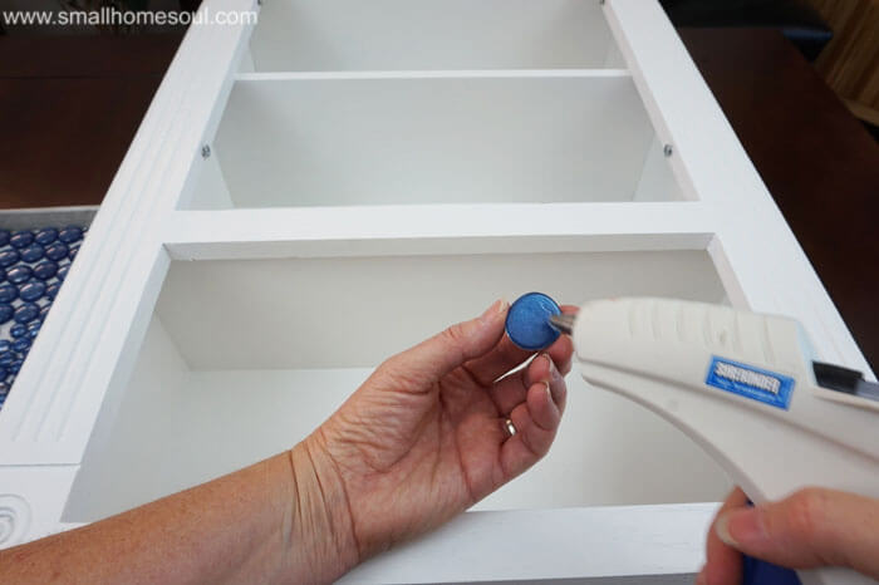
1. I need the width of the blue round bead seen at column 533, row 322. (Unit: inches) Number only.
0.9
2. wondering how long the blue label on glue gun seen at column 750, row 382 is
(Unit: inches) Number only.
1.1
3. Estimate how far from the lens the blue label on glue gun seen at column 750, row 382 is. (Unit: inches) Number only.
8.4
